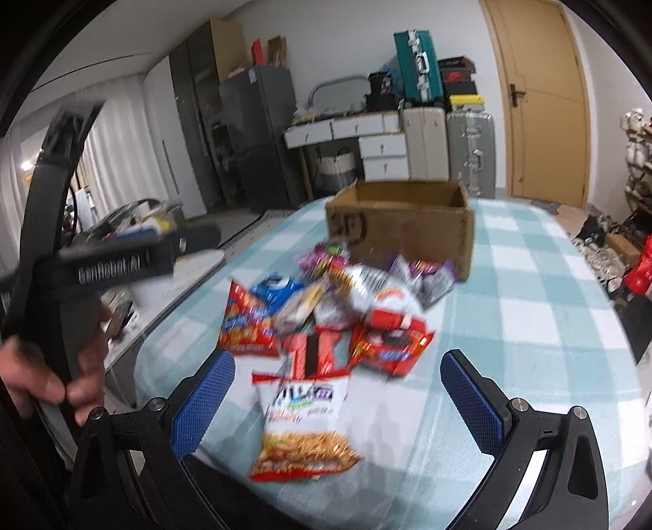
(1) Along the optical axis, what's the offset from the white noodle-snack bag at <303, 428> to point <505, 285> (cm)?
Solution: 14.2 cm farther.
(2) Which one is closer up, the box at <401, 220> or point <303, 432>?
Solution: It's point <303, 432>.
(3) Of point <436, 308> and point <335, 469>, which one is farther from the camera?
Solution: Point <436, 308> is the more distant one.
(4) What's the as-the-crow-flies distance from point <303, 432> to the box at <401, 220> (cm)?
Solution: 25.2 cm
